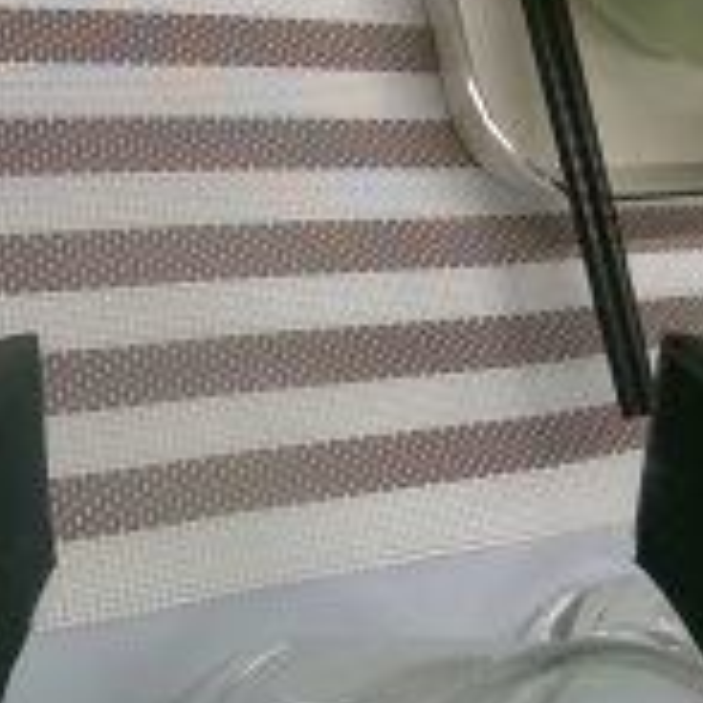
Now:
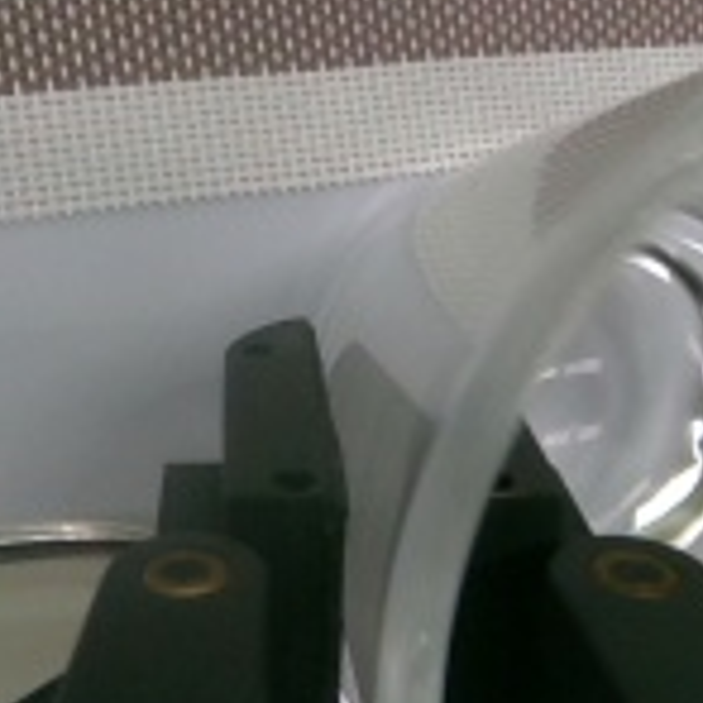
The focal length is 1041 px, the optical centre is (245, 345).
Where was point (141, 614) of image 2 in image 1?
on the gripper
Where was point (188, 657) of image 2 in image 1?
on the gripper
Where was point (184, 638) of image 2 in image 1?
on the gripper
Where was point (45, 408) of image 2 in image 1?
out of view
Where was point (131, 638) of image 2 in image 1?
on the gripper
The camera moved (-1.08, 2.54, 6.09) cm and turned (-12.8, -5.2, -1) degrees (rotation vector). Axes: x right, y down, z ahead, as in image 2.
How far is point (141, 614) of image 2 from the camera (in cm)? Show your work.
Match in image 1: it moves with the camera, so can't triangulate
Depth ≈ 6.9 cm
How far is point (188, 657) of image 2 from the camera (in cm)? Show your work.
Match in image 1: it moves with the camera, so can't triangulate
Depth ≈ 6.5 cm
